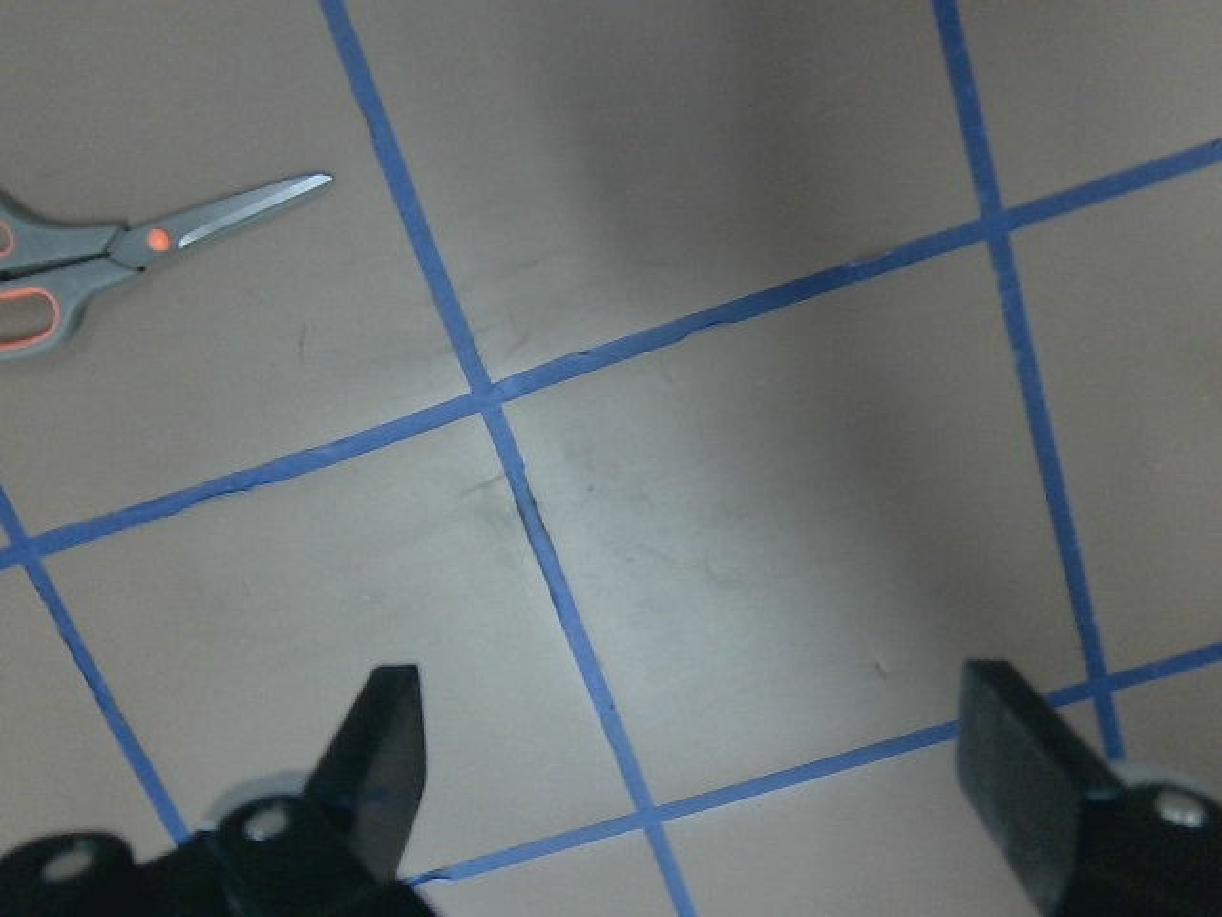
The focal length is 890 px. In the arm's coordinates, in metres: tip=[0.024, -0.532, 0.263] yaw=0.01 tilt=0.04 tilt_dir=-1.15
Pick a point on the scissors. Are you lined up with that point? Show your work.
Scissors: pixel (58, 266)
Spot straight below the gripper: (655, 404)
Offset right in the image ≈ -0.259 m
Offset up in the image ≈ 0.069 m
Image right, in the arm's axes = (cos(yaw), sin(yaw)) = (cos(0.01), sin(0.01)) = (1.000, 0.010)
Image up, in the arm's axes = (-sin(yaw), cos(yaw)) = (-0.010, 1.000)
Move = offset right * image right + offset up * image up = -0.259 * (1.000, 0.010) + 0.069 * (-0.010, 1.000) = (-0.260, 0.066) m
New position = tip + move = (0.024, -0.532) + (-0.260, 0.066) = (-0.236, -0.466) m
Length of the move = sqrt((-0.260)^2 + 0.066^2) = 0.268 m
Lined up (within 0.02 m)? 0.268 >= 0.02, so no
